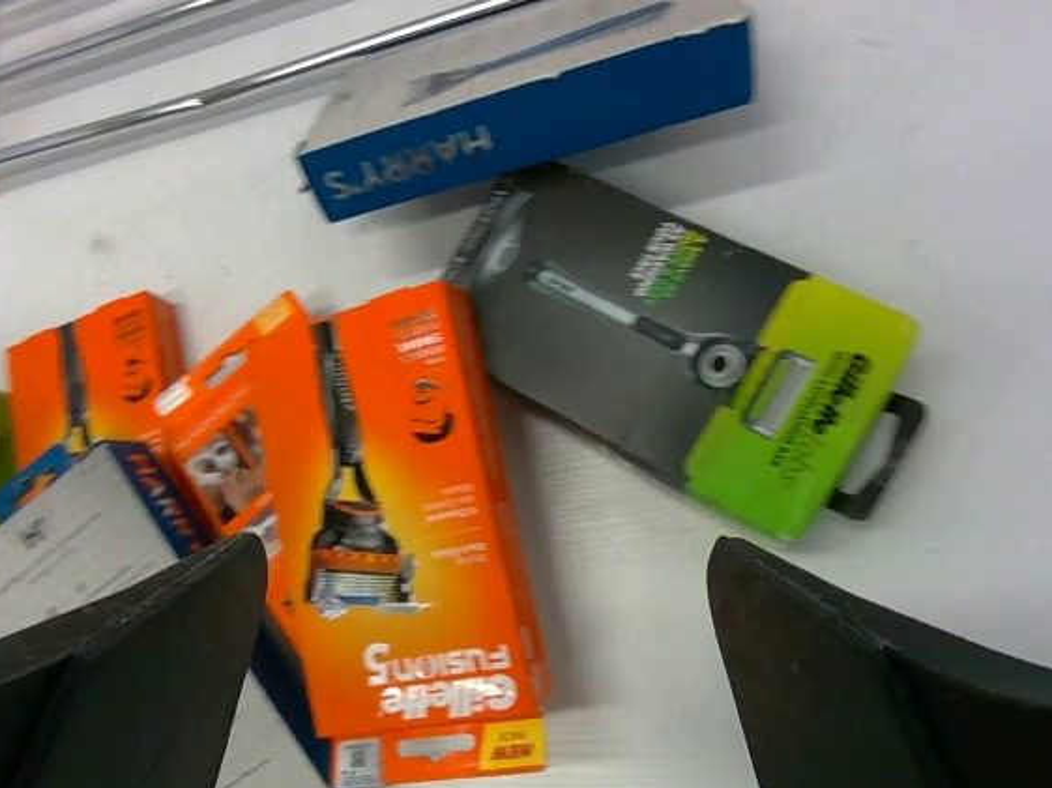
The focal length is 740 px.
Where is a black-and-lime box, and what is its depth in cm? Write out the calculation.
Position in the image: (738, 373)
Edge pixels: (465, 241), (901, 454)
Apparent size = sqrt((901 - 465)^2 + (454 - 241)^2) = 485 px
True size ≈ 20.0 cm
Depth = focal length * true size / apparent size = 740 * 20.0 / 485 = 30.5 cm
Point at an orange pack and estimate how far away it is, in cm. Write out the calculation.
Position in the image: (405, 612)
Edge pixels: (341, 314), (438, 777)
Apparent size = sqrt((438 - 341)^2 + (777 - 314)^2) = 473 px
True size ≈ 19.4 cm
Depth = focal length * true size / apparent size = 740 * 19.4 / 473 = 30.4 cm
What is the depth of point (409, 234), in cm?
39.5
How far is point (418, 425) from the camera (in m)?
0.296
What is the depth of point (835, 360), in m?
0.280
